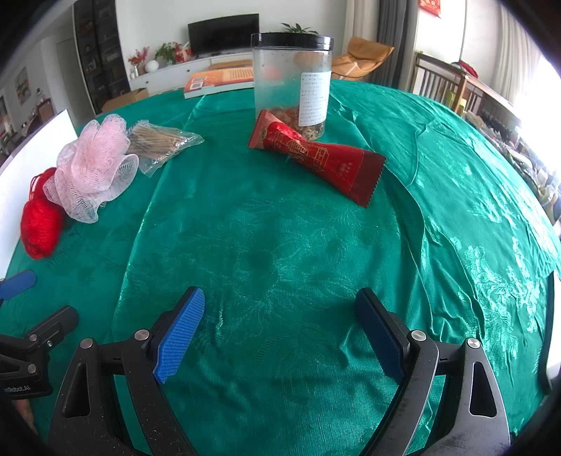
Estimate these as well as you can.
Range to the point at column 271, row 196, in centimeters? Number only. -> 16.5
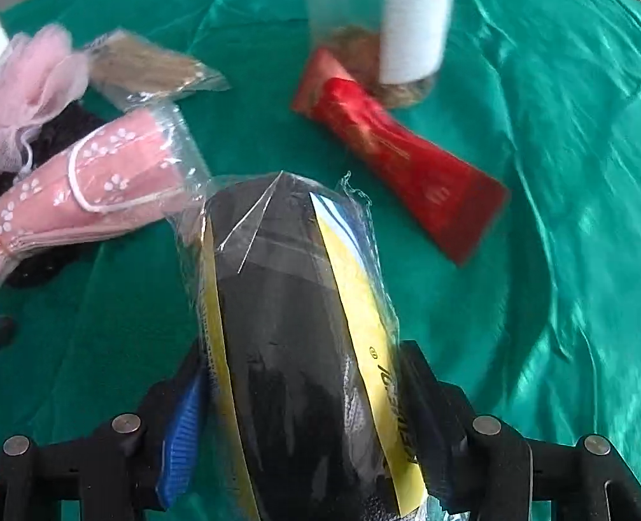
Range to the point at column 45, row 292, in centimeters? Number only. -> 17.4
